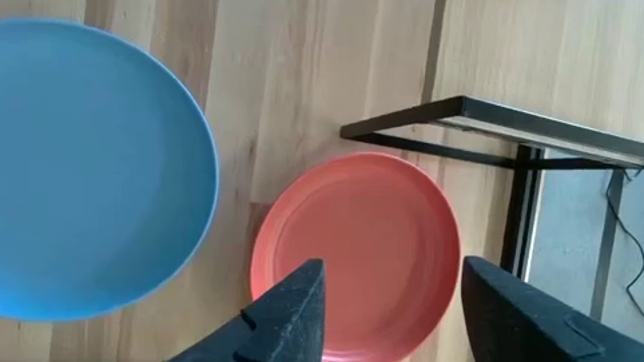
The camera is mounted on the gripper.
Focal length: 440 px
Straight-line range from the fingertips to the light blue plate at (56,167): 0.303 metres.
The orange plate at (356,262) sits 0.296 metres from the gripper's fingertips.
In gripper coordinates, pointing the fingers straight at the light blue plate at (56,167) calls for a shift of 0.226 metres left and 0.029 metres down.
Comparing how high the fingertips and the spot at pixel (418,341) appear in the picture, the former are higher.
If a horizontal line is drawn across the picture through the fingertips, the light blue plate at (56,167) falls above it.
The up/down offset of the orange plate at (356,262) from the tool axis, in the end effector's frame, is 0.138 metres down.
